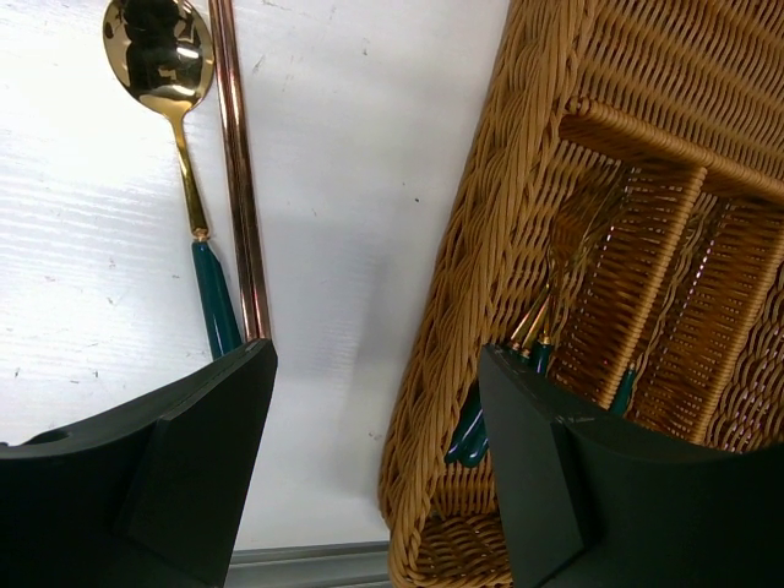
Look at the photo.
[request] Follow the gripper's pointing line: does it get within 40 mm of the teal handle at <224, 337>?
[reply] no
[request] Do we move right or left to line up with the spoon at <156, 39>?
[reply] left
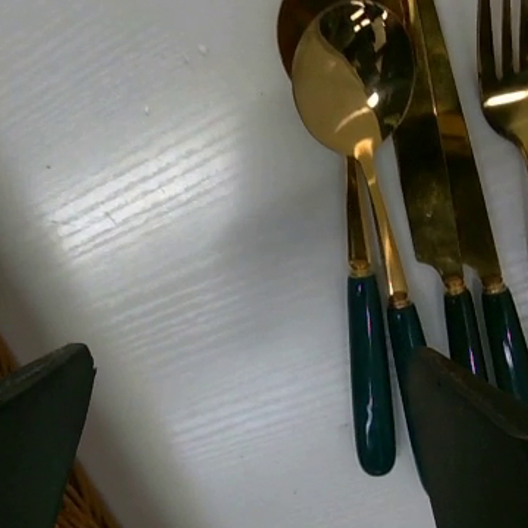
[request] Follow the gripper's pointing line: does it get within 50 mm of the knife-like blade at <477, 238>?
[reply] no
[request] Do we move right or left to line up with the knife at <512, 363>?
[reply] right
